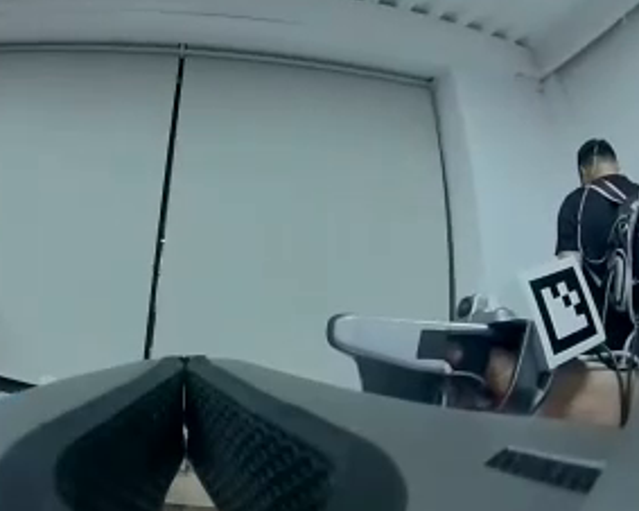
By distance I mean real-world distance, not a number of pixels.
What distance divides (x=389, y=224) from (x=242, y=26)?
1.481m

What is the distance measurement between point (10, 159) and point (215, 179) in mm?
1253

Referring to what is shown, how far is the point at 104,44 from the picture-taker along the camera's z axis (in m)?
1.595

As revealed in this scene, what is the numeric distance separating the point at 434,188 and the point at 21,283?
2534mm

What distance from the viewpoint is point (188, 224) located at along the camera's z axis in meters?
1.699

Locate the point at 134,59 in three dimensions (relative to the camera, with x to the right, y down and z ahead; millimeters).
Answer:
(-1077, -1214, 1658)

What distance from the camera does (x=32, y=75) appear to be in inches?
55.46

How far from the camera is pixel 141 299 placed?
1.582 meters

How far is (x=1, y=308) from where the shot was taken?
4.247ft

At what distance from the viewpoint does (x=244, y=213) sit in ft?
5.956

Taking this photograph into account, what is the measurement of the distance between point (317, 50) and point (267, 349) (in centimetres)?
183.9

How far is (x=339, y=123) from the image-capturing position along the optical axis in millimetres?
2086

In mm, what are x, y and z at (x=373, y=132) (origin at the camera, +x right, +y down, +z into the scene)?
(370, -763, 2163)

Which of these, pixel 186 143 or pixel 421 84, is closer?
pixel 186 143

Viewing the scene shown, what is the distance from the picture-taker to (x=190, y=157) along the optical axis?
1.732 meters

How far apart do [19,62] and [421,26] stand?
9.026ft

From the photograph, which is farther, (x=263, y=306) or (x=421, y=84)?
(x=421, y=84)

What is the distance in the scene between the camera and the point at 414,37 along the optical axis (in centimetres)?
207.5

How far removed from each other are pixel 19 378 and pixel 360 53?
2.842 meters

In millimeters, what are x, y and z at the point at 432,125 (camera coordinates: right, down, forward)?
(810, -855, 2341)

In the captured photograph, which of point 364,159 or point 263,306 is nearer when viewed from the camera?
point 263,306
